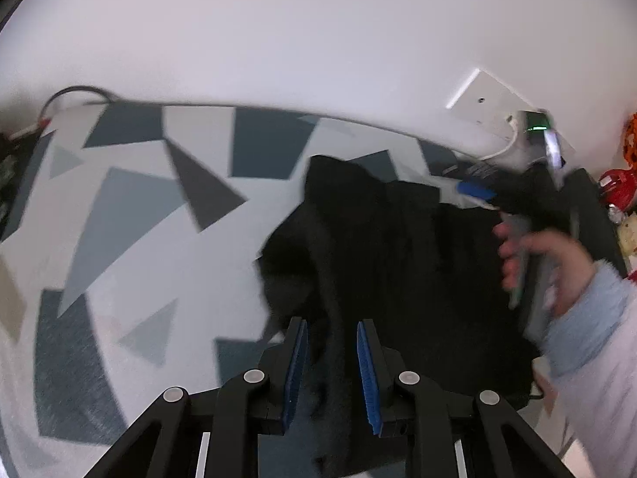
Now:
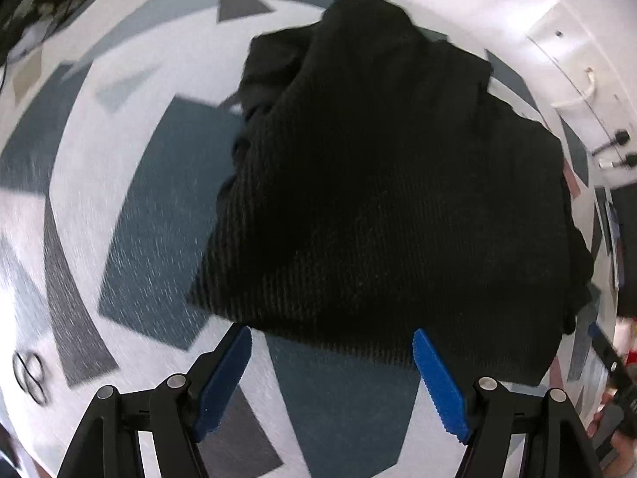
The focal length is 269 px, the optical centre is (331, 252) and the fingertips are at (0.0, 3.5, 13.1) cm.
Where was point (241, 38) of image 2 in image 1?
[236, 252]
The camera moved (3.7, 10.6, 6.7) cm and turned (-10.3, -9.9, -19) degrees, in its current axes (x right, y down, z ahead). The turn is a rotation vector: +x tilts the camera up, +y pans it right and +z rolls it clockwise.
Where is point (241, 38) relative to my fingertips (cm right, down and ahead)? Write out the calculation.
In image 1: (236, 252)
Lens distortion: too large to triangulate
Estimated depth ≈ 14.8 cm
Right of the camera ≈ -6.9 cm
Down from the camera ≈ -16.3 cm
Offset = (right, down, depth) - fingertips = (-6.9, -16.3, 14.8) - (0.0, 3.5, 13.1) = (-6.9, -19.8, 1.7) cm
Would the fingertips close on that exact spot? no
